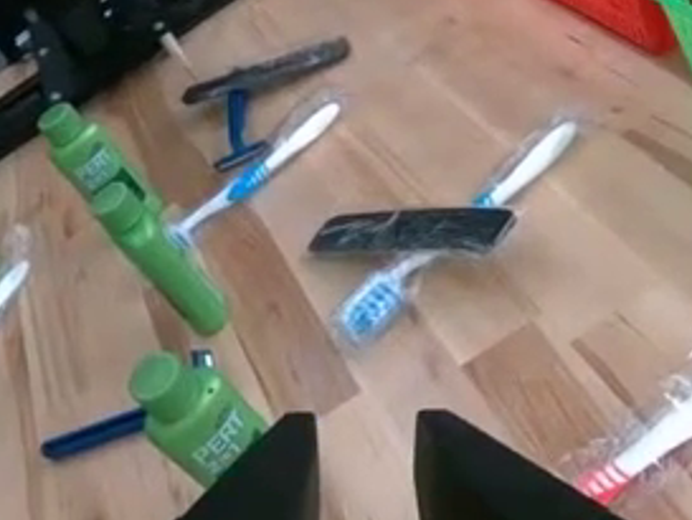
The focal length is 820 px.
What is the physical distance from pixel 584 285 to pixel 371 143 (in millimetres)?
184

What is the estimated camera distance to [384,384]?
38.3 cm

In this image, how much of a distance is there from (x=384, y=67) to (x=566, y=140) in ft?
0.554

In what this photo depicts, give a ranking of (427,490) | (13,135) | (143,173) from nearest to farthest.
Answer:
1. (427,490)
2. (143,173)
3. (13,135)

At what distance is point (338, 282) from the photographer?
1.445 feet

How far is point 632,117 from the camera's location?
1.413 ft

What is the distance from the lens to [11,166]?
2.324ft

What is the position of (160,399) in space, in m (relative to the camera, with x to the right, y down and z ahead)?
(-0.069, 0.052, 0.298)

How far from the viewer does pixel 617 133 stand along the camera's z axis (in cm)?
42.8

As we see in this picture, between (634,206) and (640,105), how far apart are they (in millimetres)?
72

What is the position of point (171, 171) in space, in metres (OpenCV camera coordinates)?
(-0.126, -0.063, 0.585)

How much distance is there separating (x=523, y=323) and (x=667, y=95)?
0.495 ft

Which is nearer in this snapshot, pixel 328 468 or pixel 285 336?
pixel 328 468

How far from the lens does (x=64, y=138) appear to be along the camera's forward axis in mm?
501

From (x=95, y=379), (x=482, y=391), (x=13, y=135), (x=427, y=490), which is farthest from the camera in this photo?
(x=13, y=135)

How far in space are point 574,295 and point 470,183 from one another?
102 millimetres

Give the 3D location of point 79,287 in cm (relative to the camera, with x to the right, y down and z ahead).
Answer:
(-17.9, 1.9, 54.1)

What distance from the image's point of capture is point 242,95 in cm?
59.7

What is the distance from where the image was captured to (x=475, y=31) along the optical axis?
1.773 feet

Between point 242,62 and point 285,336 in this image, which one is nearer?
point 285,336

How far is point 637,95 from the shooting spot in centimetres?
43.9

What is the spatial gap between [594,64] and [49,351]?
1.207 feet
